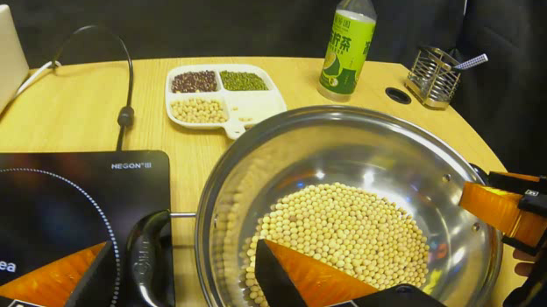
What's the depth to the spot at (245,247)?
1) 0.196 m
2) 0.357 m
1)
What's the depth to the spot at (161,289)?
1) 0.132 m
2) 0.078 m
1)
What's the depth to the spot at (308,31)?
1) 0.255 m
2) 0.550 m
2)
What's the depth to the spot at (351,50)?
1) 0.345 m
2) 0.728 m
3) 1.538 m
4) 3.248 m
1)
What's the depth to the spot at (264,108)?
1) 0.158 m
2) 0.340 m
2)
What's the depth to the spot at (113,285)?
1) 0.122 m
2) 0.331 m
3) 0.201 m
1)
